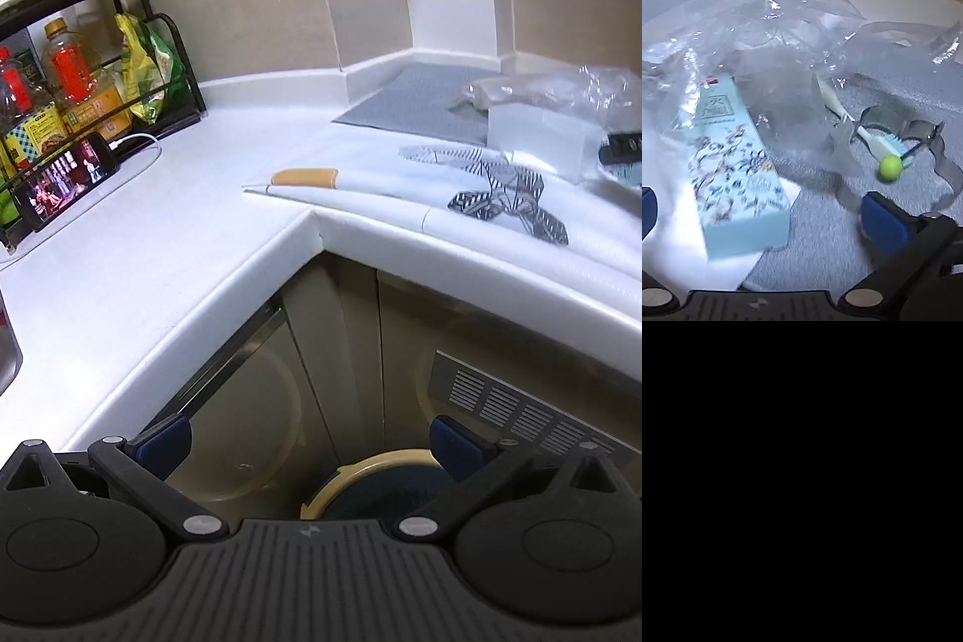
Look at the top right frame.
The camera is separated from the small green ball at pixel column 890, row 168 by 20 cm.
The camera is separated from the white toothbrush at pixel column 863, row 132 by 23 cm.
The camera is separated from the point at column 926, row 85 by 29 cm.
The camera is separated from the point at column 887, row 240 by 11 cm.
